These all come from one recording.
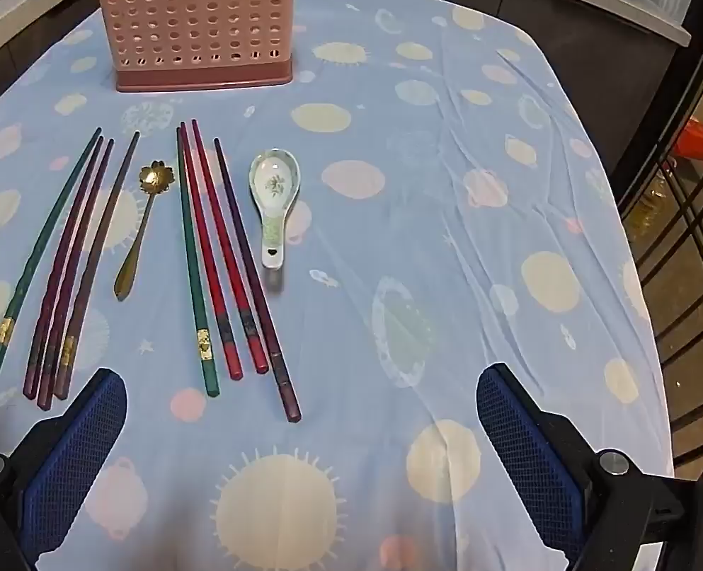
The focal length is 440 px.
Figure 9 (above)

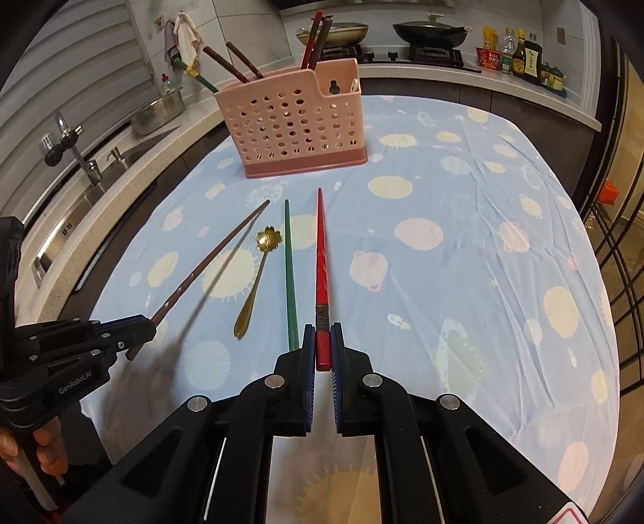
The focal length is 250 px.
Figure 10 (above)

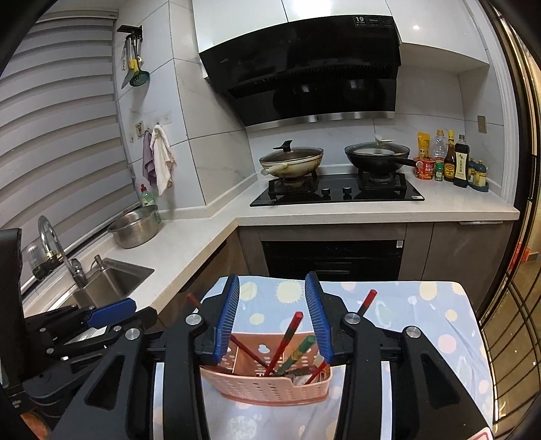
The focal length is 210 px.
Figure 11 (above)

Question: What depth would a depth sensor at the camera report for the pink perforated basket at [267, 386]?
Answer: 0.203 meters.

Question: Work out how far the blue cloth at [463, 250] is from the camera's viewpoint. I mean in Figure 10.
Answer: 0.209 meters.

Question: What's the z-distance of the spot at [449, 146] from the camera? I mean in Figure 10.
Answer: 0.324 meters.

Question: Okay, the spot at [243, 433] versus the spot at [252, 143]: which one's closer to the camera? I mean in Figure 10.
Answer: The spot at [243, 433].

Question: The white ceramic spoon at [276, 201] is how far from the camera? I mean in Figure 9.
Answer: 0.305 meters.

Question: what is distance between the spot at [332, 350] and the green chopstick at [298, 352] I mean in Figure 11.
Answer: 0.120 meters.

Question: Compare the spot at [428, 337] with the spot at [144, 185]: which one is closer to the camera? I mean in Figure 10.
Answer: The spot at [428, 337].

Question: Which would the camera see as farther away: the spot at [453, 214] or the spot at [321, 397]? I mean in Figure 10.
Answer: The spot at [453, 214].

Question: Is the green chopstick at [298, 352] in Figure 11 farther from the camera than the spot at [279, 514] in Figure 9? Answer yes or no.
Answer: No.

